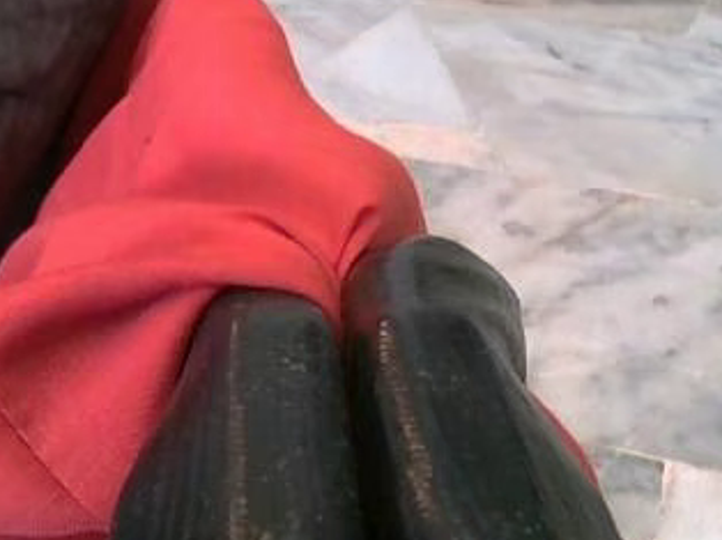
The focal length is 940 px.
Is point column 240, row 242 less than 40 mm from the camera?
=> No.
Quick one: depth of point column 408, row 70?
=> Point column 408, row 70 is at a depth of 114.0 cm.
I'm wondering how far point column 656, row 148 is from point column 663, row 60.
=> The 3D distance between point column 663, row 60 and point column 656, row 148 comes to 17.9 cm.
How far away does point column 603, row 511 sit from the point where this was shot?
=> Point column 603, row 511 is at a depth of 6.4 cm.
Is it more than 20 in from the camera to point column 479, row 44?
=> Yes.
